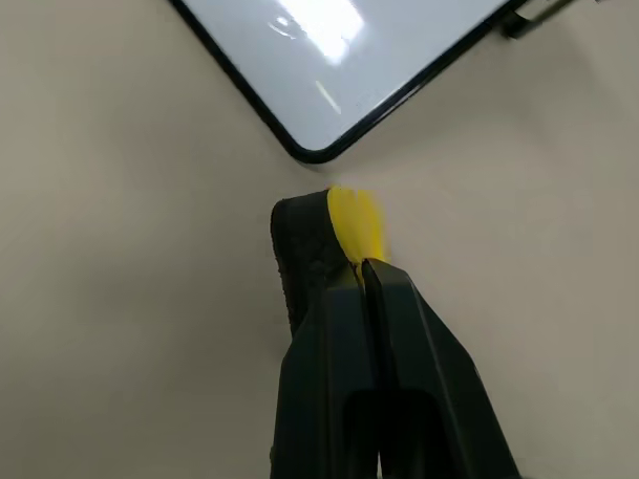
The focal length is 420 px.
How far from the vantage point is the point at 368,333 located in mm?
68

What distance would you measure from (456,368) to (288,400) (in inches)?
1.02

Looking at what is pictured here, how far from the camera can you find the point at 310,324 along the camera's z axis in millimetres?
69

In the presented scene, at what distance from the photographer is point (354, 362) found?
0.063 meters

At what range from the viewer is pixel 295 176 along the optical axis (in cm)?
14.0

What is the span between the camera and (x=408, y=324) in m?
0.068

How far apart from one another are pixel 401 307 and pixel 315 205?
1.97 inches

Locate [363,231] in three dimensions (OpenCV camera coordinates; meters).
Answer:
(0.012, -0.002, 0.112)

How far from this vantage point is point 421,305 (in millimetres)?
72

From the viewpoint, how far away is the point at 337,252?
4.03 inches

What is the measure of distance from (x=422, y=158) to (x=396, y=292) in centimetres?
9.0

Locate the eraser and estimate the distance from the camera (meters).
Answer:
(341,234), 0.106 meters

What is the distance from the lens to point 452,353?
0.065 m

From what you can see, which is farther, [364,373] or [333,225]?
[333,225]

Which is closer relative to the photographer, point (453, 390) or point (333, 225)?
point (453, 390)

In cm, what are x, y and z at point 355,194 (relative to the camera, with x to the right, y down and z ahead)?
(1.0, -1.3, 12.2)
